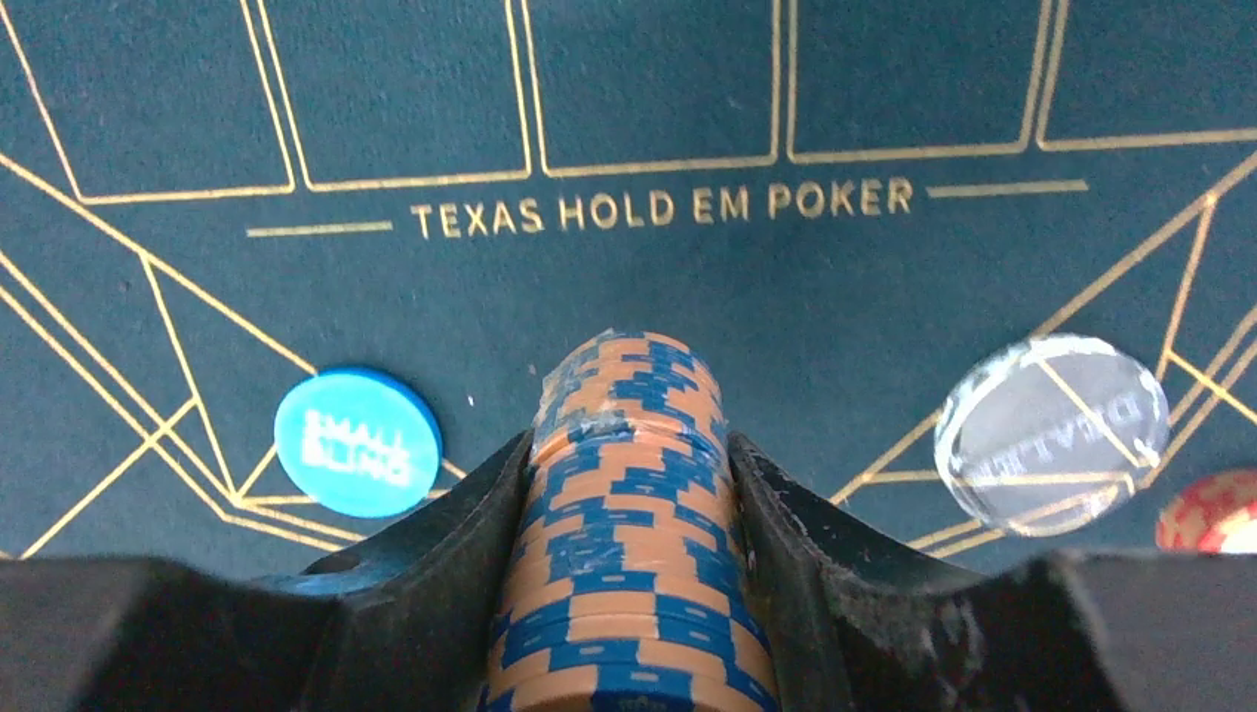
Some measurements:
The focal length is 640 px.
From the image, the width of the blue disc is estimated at 5.0 centimetres.
